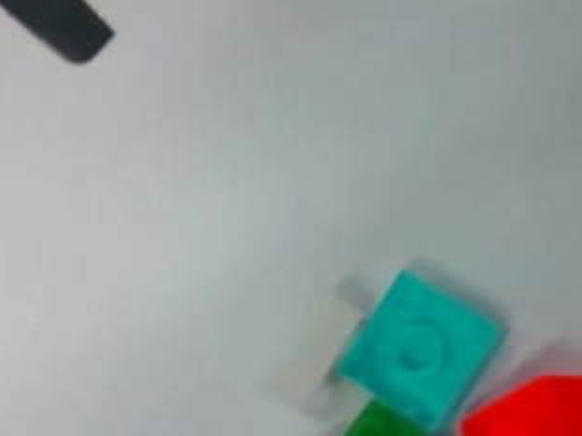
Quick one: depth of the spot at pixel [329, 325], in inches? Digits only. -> 11.9
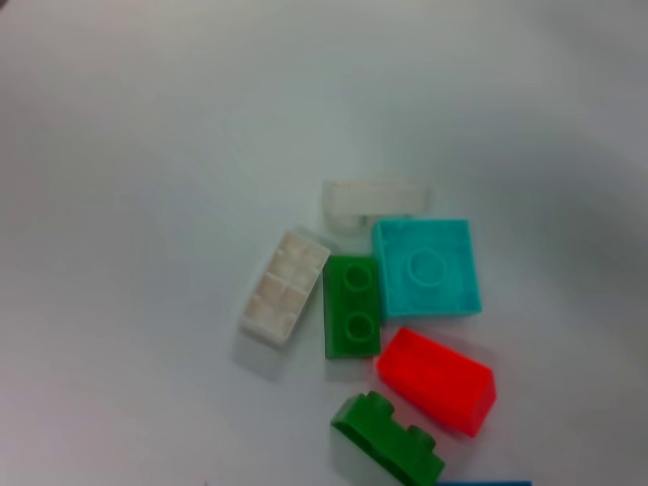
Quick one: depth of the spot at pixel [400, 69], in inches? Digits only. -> 9.0
